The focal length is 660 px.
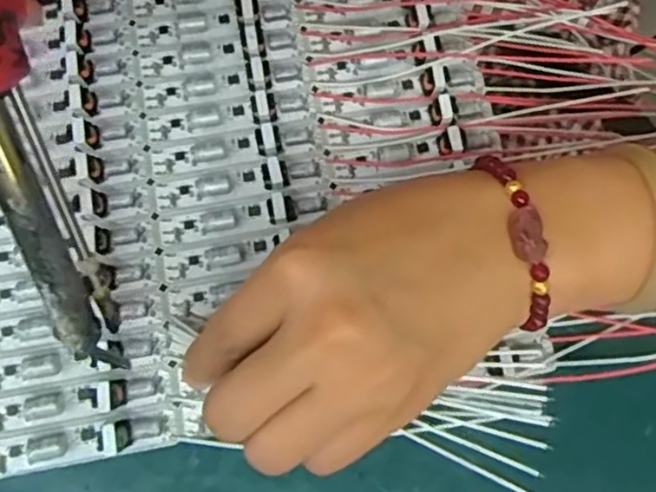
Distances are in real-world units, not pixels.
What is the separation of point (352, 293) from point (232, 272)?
3.58 inches

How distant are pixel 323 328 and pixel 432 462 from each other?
11.0 centimetres

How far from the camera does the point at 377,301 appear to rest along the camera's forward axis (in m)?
0.20

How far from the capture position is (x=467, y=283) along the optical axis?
213 mm

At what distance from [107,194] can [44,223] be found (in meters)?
0.08

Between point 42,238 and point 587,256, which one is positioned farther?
point 587,256

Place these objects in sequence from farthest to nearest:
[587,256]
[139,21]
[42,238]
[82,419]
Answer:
[139,21], [82,419], [587,256], [42,238]

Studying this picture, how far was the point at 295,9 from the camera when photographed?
29.6 cm

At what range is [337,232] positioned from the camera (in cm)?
20.8

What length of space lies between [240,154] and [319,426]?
12.4 centimetres

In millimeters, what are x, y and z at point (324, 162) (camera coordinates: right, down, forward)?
(-1, -36, 284)

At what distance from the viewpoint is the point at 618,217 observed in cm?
22.2

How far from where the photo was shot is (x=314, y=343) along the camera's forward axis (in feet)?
0.64

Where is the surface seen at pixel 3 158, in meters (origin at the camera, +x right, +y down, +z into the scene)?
(-0.093, -0.026, 0.190)

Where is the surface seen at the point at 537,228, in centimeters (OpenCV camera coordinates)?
(6.8, -0.6, 21.6)

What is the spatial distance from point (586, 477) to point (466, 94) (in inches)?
6.42

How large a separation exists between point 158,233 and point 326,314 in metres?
0.11

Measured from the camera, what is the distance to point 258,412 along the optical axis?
20.7 cm

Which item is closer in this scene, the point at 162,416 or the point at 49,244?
the point at 49,244

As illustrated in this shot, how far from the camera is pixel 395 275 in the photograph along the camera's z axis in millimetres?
201

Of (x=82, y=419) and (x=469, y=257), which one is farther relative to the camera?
(x=82, y=419)

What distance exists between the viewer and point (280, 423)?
208 mm

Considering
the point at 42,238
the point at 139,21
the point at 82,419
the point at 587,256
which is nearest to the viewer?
the point at 42,238
